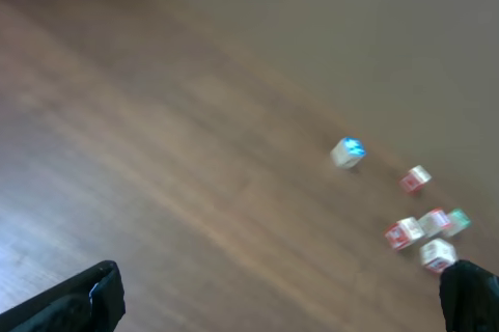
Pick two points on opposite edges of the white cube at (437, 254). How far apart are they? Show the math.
Physical size ≈ 4.9 cm
Opposite edges: (422, 265), (452, 245)
Size in the image = √((452 − 422)² + (265 − 245)²) = 36 px
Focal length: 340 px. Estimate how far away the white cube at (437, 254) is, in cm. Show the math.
Depth = focal length × physical size / size in the image = 340 × 4.9 / 36 = 46.3 cm
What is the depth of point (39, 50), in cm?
37.0
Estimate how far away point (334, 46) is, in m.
0.571
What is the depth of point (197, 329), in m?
0.263
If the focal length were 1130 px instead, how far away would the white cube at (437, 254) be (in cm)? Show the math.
Depth = focal length × physical size / size in the image = 1130 × 4.9 / 36 = 153.8 cm
